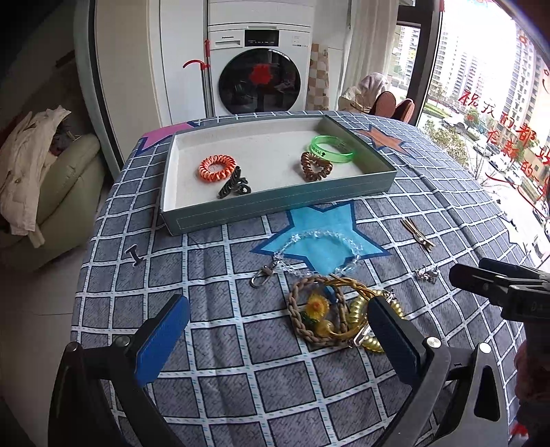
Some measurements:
closest to lens, the small black pin located at (x=135, y=256) or the washing machine located at (x=261, y=69): small black pin
closest to lens, the grey-green tray located at (x=275, y=203) or the yellow flower located at (x=316, y=316): yellow flower
closest to lens, the point at (x=380, y=127) or the point at (x=275, y=348): point at (x=275, y=348)
closest to lens, the point at (x=416, y=191) or the point at (x=395, y=349): point at (x=395, y=349)
closest to lens, the point at (x=240, y=112) or the point at (x=251, y=208): point at (x=251, y=208)
the point at (x=343, y=368) camera distance (meters): 0.132
